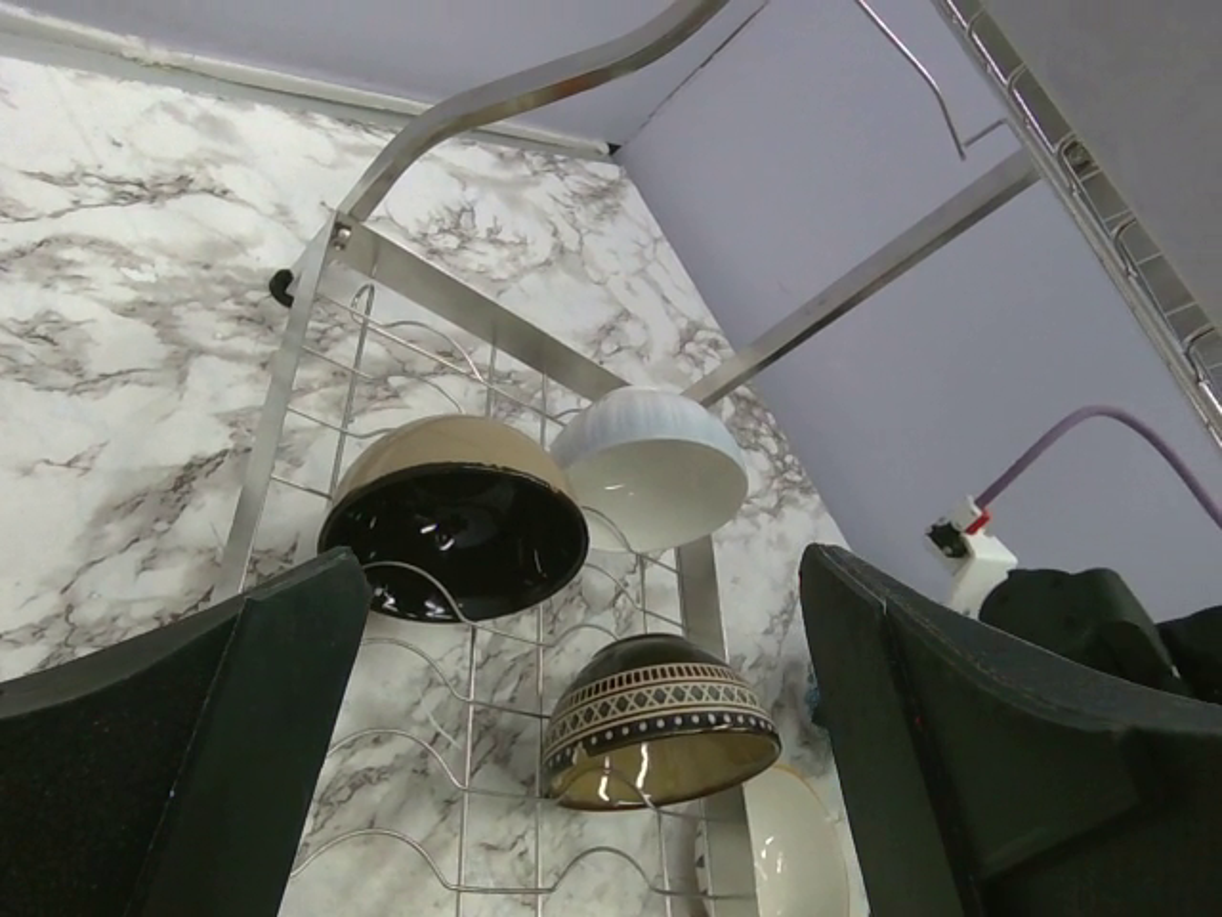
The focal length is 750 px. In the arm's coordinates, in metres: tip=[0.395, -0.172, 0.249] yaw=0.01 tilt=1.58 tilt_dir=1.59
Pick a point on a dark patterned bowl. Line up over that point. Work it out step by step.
Dark patterned bowl: pixel (659, 725)
Where the gripper would land: (176, 816)
Error right in the image ≈ 0.136 m
Error up in the image ≈ 0.036 m
Image right, in the arm's axes = (cos(yaw), sin(yaw)) = (cos(0.01), sin(0.01)) = (1.000, 0.010)
Image up, in the arm's axes = (-sin(yaw), cos(yaw)) = (-0.010, 1.000)
Move = error right * image right + error up * image up = 0.136 * (1.000, 0.010) + 0.036 * (-0.010, 1.000) = (0.136, 0.037) m
Goal = tip + move = (0.395, -0.172) + (0.136, 0.037) = (0.531, -0.135) m
Distance to move = sqrt(0.136^2 + 0.037^2) = 0.141 m
Lined up already (within 0.02 m)? 0.141 >= 0.02, so no
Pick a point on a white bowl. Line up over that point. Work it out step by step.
White bowl: pixel (655, 469)
Where the gripper would land: (176, 816)
Error right in the image ≈ 0.145 m
Error up in the image ≈ 0.179 m
Image right, in the arm's axes = (cos(yaw), sin(yaw)) = (cos(0.01), sin(0.01)) = (1.000, 0.010)
Image up, in the arm's axes = (-sin(yaw), cos(yaw)) = (-0.010, 1.000)
Move = error right * image right + error up * image up = 0.145 * (1.000, 0.010) + 0.179 * (-0.010, 1.000) = (0.143, 0.180) m
Goal = tip + move = (0.395, -0.172) + (0.143, 0.180) = (0.538, 0.008) m
Distance to move = sqrt(0.143^2 + 0.180^2) = 0.230 m
Lined up already (within 0.02 m)? 0.230 >= 0.02, so no
